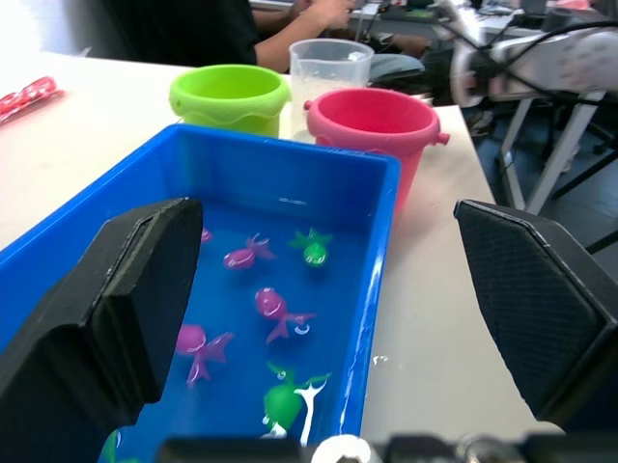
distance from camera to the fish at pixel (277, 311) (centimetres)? approx. 23.7 centimetres
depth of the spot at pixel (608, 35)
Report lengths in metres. approx. 0.323 metres
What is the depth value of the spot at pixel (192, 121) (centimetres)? approx. 33.9 centimetres
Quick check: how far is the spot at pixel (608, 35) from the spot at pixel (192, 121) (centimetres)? approx. 37.2 centimetres
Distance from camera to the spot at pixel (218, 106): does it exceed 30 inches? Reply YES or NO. NO
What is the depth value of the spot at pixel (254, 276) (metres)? approx. 0.268 metres
